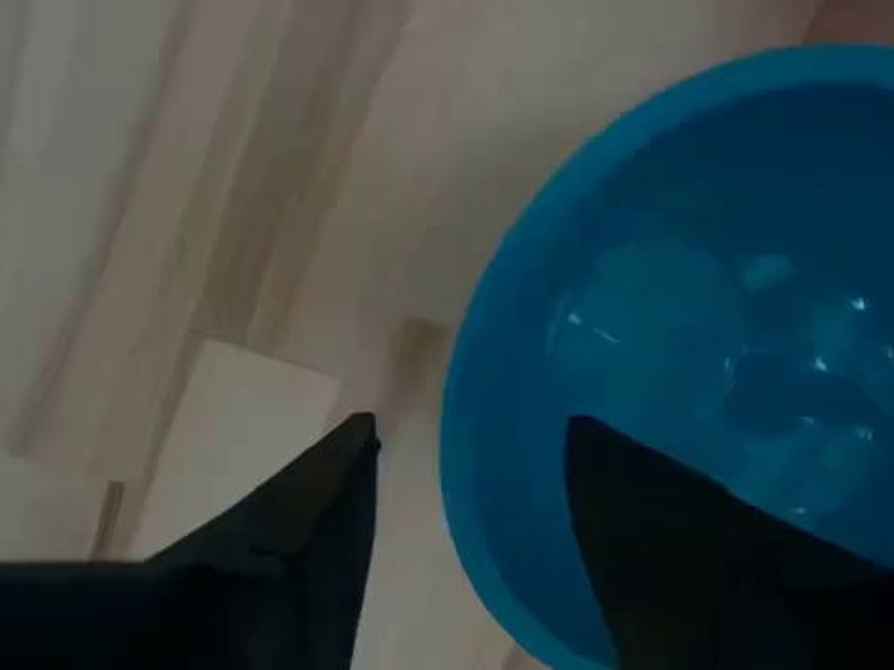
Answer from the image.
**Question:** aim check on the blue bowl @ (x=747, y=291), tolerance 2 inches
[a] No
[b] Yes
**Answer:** a

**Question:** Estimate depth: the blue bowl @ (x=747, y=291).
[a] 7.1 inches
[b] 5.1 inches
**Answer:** a

